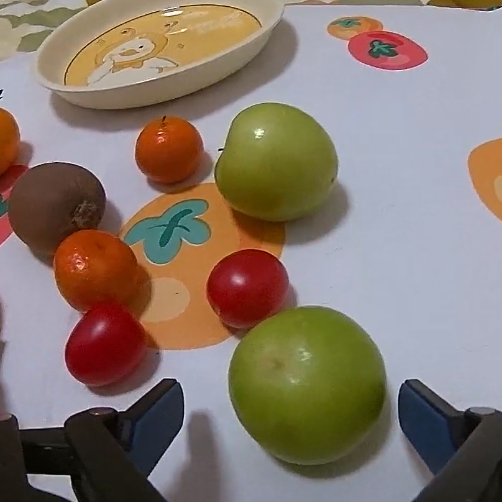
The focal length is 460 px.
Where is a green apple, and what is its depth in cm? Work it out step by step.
Location: (305, 376)
Endpoints: (253, 328), (363, 438)
Apparent size = sqrt((363 - 253)^2 + (438 - 328)^2) = 156 px
Actual size ≈ 5.0 cm
Distance = focal length * actual size / apparent size = 460 * 5.0 / 156 = 14.7 cm
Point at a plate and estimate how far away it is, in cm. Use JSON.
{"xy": [164, 40], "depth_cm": 33.6}
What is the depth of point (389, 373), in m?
0.180
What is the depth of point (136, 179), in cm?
25.1
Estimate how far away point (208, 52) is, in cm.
31.5
